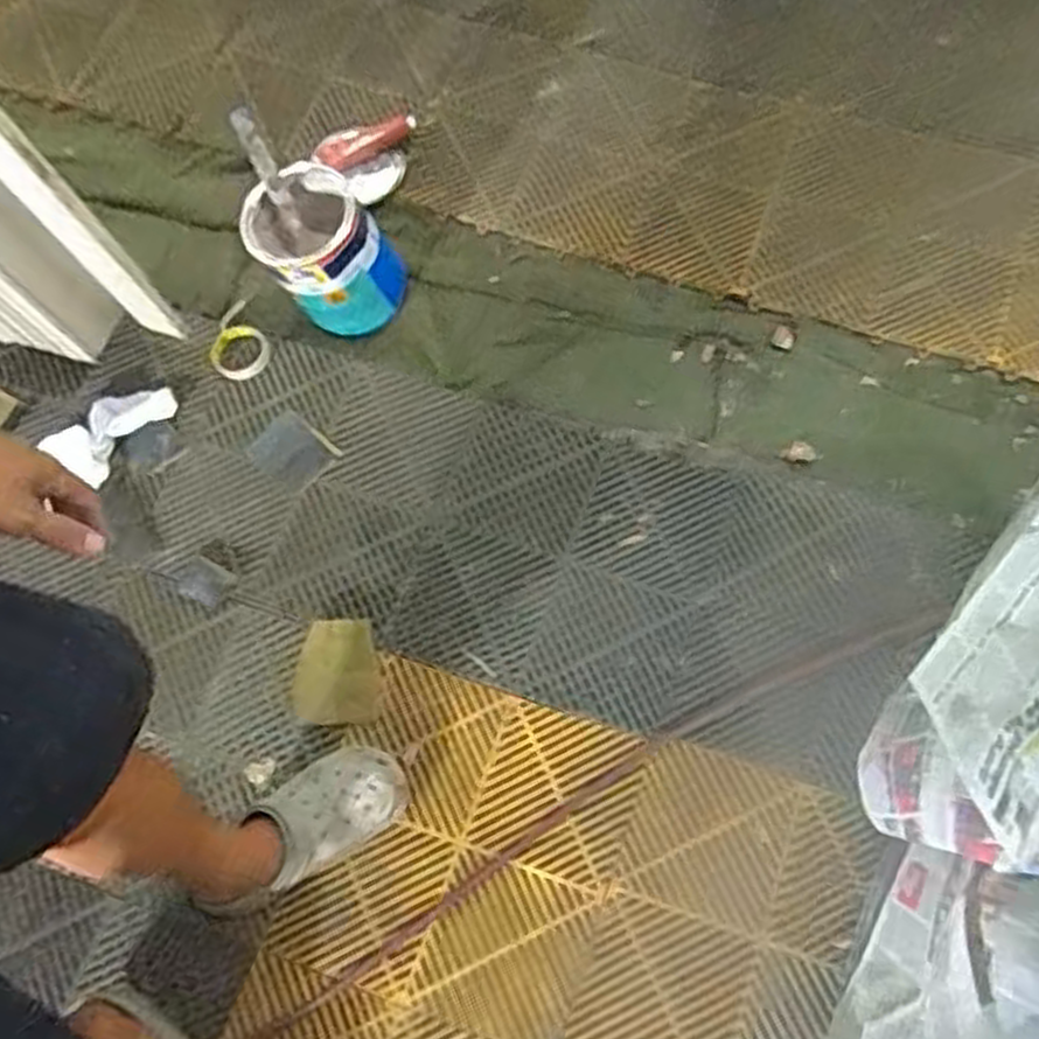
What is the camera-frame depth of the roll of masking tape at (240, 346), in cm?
141.2
